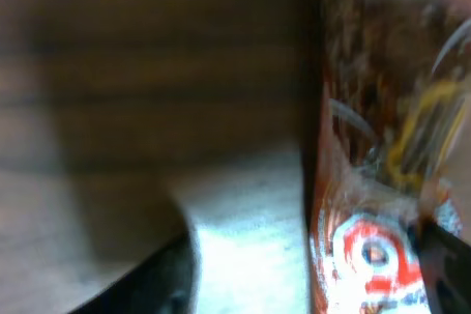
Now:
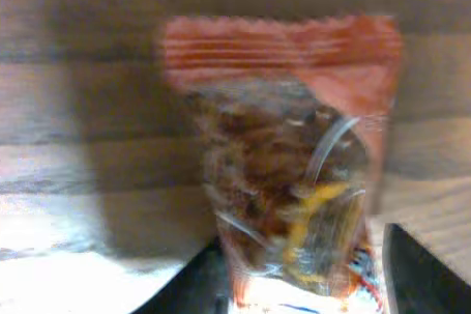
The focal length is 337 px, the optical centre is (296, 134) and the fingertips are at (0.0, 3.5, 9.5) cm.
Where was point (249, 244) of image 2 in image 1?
[357, 133]
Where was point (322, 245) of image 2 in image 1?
[425, 146]
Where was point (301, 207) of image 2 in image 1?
[416, 99]
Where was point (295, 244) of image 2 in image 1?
[403, 137]
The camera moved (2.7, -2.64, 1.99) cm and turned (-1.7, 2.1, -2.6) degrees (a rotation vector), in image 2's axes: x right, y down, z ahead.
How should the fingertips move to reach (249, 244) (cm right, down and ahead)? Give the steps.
Match in image 1: (357, 133)
Lens distortion: small
Without the rotation = (357, 133) rotated by (1.7, -2.1, 2.6) degrees = (345, 126)
Parallax in y = 126 − 244 = -118 px
Pixels from centre = 126 − 134 = -8 px
Depth = (focal length × move down − pixels from centre × move ahead) ÷ parallax = (337 × (-2.64) − (-8) × 1.99) ÷ (-118) = (-889.68 − (-15.92)) ÷ (-118) = -873.76 ÷ (-118) = 7.4 cm
Right of the camera = (x − centre x) × depth ÷ focal length = (249 − 296) × 7.4 ÷ 337 = -1.0 cm
Down from the camera = (y − centre y) × depth ÷ focal length = (244 − 134) × 7.4 ÷ 337 = 2.4 cm
From the fingertips = (right, down, depth) − fingertips = (-1.0, 2.4, 7.4) − (0.0, 3.5, 9.5) = (-1.0, -1.1, -2.1) cm
Would the fingertips close on that exact spot? no
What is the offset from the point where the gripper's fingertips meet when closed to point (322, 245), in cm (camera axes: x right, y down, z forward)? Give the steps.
Match in image 1: (425, 146)
Lens distortion: small
Without the rotation = (425, 146) rotated by (1.7, -2.1, 2.6) degrees = (410, 141)
Parallax in y = 141 − 245 = -104 px
Pixels from centre = 141 − 134 = 7 px
Depth = (focal length × move down − pixels from centre × move ahead) ÷ parallax = (337 × (-2.64) − 7 × 1.99) ÷ (-104) = (-889.68 − 13.93) ÷ (-104) = -903.61 ÷ (-104) = 8.7 cm
Right of the camera = (x − centre x) × depth ÷ focal length = (322 − 296) × 8.7 ÷ 337 = 0.7 cm
Down from the camera = (y − centre y) × depth ÷ focal length = (245 − 134) × 8.7 ÷ 337 = 2.9 cm
From the fingertips = (right, down, depth) − fingertips = (0.7, 2.9, 8.7) − (0.0, 3.5, 9.5) = (0.7, -0.6, -0.8) cm
Would the fingertips close on that exact spot? yes
